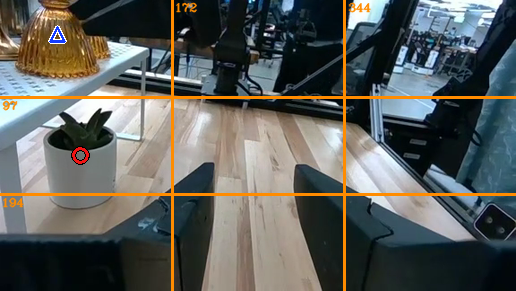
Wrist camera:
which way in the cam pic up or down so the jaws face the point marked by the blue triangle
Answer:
Up.
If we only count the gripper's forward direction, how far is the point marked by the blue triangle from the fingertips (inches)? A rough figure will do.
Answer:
Approximately 7 in.
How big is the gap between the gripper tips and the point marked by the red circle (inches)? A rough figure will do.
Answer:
Approximately 10 in.
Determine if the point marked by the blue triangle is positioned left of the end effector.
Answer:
Yes.
